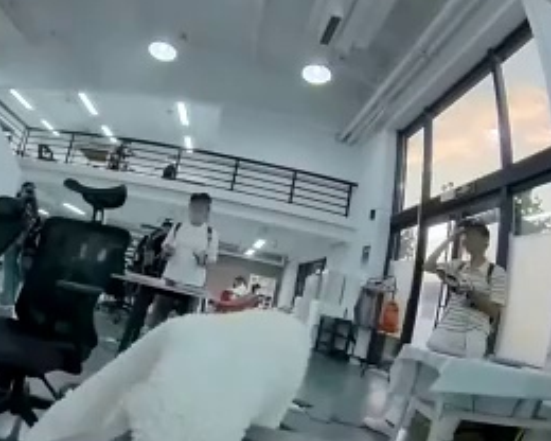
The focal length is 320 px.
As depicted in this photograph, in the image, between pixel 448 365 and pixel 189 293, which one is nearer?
pixel 448 365

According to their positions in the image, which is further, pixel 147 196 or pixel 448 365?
pixel 147 196

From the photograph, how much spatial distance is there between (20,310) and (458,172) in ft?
17.83

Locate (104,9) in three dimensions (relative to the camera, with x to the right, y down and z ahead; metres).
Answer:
(-3.179, -4.489, 5.434)

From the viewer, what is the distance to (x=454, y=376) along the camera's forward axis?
1474 mm

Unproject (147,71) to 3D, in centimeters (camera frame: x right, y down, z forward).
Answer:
(-282.0, -361.5, 687.7)

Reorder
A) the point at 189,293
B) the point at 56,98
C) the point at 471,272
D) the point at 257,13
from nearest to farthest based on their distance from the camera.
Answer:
the point at 189,293, the point at 471,272, the point at 257,13, the point at 56,98

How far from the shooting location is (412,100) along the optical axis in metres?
5.68

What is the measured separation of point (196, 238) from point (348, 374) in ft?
10.64

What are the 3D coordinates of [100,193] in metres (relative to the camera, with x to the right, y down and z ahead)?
(-0.888, -0.157, 1.492)

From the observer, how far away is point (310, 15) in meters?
5.15

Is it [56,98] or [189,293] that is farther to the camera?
[56,98]

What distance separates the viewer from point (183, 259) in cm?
264.2

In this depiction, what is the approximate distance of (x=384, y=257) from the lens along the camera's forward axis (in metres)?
6.04

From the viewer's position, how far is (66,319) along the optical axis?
4.094ft

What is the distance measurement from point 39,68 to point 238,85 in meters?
5.09

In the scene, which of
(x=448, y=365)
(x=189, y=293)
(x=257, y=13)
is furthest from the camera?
(x=257, y=13)

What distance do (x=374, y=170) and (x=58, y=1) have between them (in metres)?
7.37

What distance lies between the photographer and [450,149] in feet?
16.58

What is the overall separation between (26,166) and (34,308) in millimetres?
6243

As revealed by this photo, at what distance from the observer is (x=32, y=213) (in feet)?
4.81

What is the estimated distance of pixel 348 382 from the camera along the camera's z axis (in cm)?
395.2

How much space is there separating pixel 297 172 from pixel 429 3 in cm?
403.5
